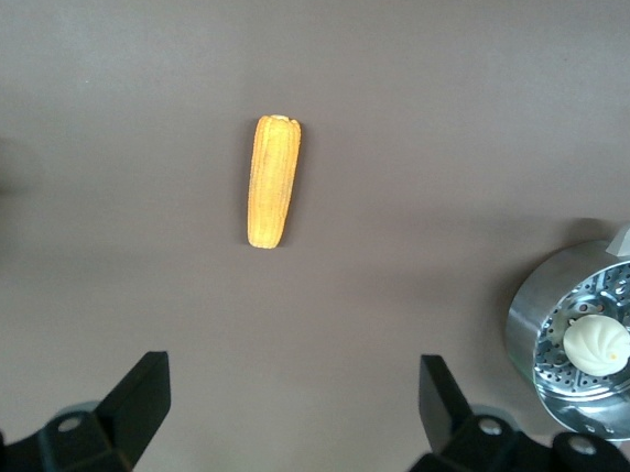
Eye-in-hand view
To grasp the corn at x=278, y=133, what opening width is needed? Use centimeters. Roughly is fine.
5 cm

